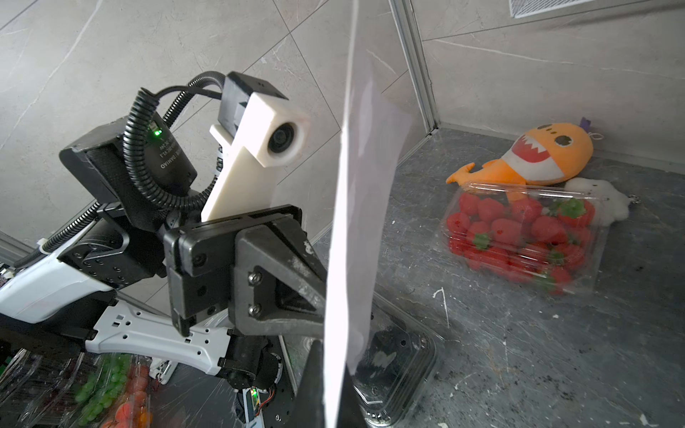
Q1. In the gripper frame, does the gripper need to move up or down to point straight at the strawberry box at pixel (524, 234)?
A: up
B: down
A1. B

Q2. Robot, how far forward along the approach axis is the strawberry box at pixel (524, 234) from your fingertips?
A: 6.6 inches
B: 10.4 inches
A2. B

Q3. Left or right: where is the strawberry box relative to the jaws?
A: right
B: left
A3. A

